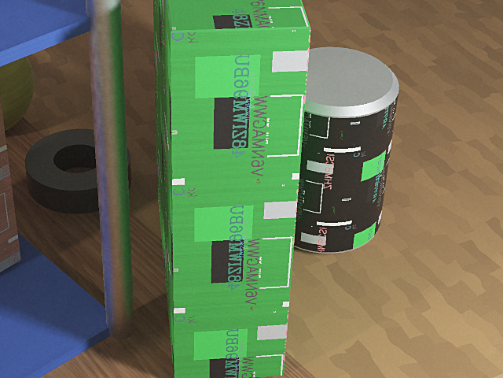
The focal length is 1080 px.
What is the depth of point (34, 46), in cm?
47.3
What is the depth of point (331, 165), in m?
0.628
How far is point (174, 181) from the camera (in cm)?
50.1
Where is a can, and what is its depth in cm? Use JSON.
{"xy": [344, 150], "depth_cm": 62.1}
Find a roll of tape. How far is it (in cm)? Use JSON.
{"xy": [60, 183], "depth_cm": 69.1}
